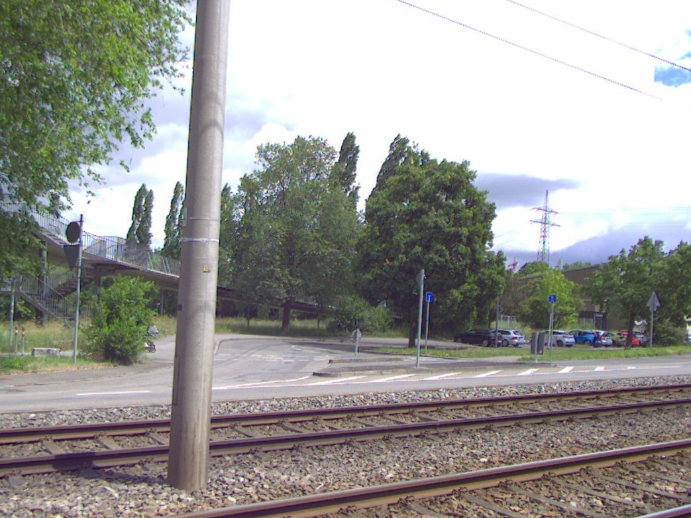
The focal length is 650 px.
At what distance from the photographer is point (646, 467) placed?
733 centimetres

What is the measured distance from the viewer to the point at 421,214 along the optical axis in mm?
37185

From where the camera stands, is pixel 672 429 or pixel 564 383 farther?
pixel 564 383

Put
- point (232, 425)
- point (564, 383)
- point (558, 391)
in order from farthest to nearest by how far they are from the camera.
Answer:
point (564, 383) > point (558, 391) > point (232, 425)

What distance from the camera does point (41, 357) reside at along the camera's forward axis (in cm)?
1611

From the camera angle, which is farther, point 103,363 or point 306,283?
point 306,283

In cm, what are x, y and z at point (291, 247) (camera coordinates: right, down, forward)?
(-387, -79, 4672)

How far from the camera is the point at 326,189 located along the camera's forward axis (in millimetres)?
48601

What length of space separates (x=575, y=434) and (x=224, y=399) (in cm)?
472

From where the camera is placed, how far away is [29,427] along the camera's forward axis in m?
6.97

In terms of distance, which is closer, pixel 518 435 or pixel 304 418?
pixel 518 435

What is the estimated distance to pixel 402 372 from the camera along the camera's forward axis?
1748cm

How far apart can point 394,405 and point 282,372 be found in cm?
665

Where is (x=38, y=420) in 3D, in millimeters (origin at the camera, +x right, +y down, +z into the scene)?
(-3565, 1797, 7083)

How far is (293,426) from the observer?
7.52 m

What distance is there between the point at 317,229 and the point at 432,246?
41.8ft

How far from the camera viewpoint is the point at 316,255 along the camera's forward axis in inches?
2203

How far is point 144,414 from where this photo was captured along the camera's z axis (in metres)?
7.90

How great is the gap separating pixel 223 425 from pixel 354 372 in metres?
9.57

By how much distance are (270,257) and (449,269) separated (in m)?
14.2

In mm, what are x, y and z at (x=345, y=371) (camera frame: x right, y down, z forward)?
(-12, 2916, 17555)

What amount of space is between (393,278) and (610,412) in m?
26.2

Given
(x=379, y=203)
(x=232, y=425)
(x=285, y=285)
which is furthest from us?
(x=285, y=285)
